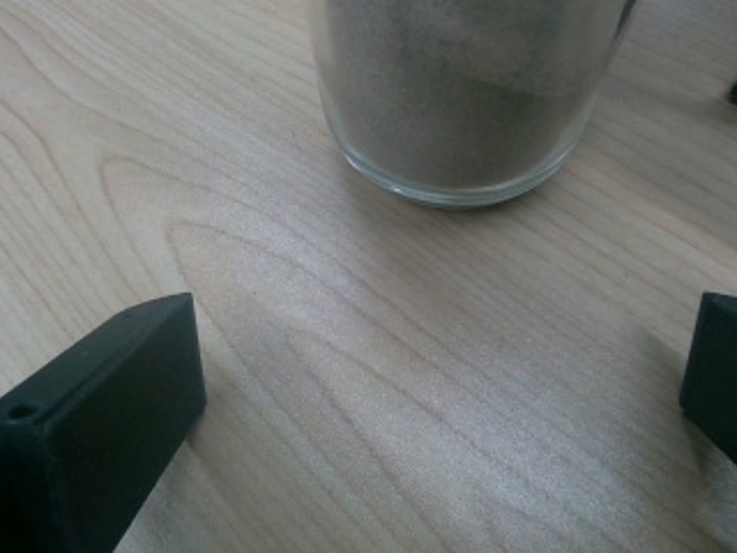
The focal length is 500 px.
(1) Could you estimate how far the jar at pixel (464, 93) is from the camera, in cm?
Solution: around 5.9 cm
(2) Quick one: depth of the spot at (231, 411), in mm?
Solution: around 70 mm
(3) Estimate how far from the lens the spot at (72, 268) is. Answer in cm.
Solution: around 8.2 cm
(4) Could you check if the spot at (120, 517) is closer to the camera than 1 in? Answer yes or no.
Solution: no
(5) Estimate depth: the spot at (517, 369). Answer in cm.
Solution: around 7.0 cm
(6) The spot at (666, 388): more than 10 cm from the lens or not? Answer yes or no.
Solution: no
